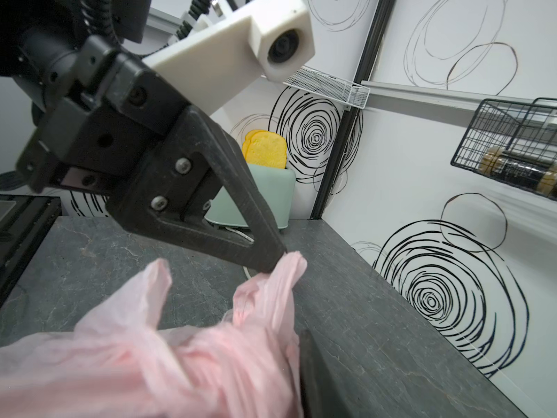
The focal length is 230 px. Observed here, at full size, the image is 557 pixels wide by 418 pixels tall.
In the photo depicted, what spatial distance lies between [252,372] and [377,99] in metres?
0.780

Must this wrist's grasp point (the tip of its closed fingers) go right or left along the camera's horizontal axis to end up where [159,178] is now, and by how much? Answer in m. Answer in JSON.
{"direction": "left", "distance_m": 0.060}

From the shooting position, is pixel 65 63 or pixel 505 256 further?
pixel 505 256

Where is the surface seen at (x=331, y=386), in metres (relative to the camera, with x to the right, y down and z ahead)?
(0.015, 0.046, 0.066)

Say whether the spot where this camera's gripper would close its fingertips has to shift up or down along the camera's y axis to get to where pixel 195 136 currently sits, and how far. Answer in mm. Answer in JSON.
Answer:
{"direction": "up", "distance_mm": 82}

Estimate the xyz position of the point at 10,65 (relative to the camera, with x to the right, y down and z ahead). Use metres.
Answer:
(-0.161, -0.081, 0.143)

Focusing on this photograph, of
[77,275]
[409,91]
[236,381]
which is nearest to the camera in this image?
[236,381]

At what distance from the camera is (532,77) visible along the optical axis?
1.322ft

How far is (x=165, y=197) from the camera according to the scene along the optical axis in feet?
0.382

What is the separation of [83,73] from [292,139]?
2.156 feet

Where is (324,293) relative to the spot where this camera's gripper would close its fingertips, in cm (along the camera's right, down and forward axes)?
(9.5, 11.6, 39.8)

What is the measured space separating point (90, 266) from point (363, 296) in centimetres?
52.9

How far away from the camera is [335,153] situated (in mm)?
791

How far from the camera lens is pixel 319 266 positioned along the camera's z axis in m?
0.575

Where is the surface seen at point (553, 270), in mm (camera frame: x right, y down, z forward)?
(460, 96, 382)

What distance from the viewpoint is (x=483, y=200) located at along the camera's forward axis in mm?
469

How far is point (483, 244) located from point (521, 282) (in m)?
0.081

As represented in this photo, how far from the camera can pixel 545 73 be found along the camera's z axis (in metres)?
0.388

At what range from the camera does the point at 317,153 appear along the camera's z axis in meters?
0.779

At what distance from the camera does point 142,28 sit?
15.5 cm

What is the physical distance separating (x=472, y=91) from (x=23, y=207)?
3.111ft

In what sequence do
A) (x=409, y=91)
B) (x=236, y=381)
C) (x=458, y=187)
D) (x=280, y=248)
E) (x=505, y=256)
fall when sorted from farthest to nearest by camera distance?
(x=409, y=91) → (x=458, y=187) → (x=505, y=256) → (x=280, y=248) → (x=236, y=381)

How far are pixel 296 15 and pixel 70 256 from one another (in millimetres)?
501

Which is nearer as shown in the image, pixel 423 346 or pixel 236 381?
pixel 236 381

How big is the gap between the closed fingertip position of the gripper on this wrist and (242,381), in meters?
0.029

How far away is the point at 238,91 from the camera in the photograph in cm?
14.3

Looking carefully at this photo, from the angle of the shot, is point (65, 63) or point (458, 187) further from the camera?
point (458, 187)
